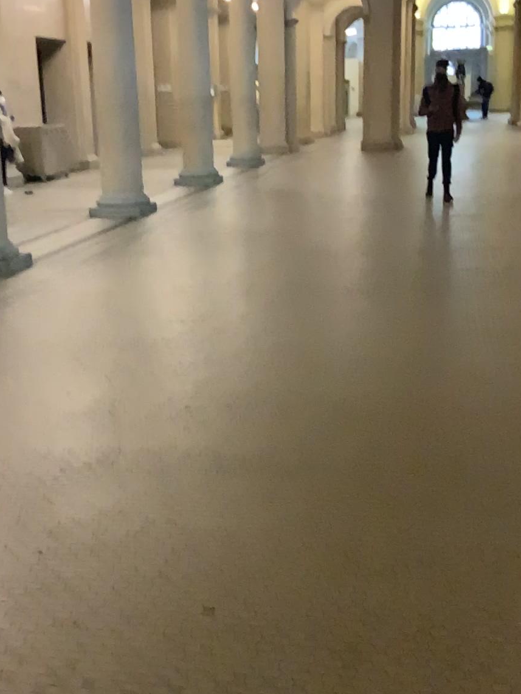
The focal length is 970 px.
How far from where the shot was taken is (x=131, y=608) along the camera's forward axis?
295 cm

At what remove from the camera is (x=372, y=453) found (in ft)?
13.5

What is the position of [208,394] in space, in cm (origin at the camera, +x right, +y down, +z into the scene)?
(-26, 24, 496)

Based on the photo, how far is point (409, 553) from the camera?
3.25m

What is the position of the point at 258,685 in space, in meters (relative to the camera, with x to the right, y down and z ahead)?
(0.00, 0.89, 2.54)

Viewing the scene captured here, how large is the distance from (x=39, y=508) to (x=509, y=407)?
2.24 metres

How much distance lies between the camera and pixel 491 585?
3028mm

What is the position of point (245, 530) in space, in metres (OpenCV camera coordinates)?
(-0.05, 0.66, 3.46)

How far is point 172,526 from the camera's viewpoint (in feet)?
11.5

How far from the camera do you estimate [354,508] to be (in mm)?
3614

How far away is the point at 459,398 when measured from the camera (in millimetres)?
4746

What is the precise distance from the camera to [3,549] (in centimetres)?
335

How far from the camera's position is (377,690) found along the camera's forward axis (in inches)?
98.8
